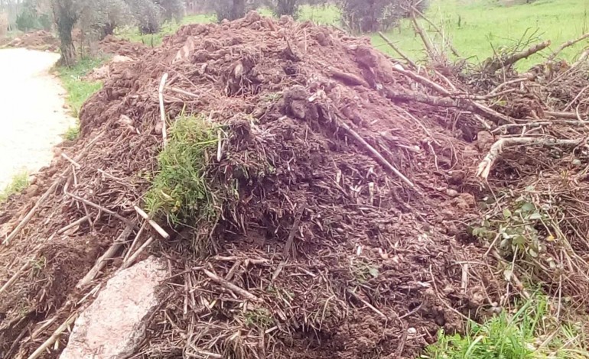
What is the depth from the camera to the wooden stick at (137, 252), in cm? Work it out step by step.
Opposite edges: (121, 268), (153, 237)
Physical size parallel to the image plane ≈ 28.3 cm
Size in pixels = √((153 − 121)² + (268 − 237)²) = 45 px
Focal length ≈ 510 px
Depth = focal length × physical size / size in pixels = 510 × 28.3 / 45 = 320.7 cm
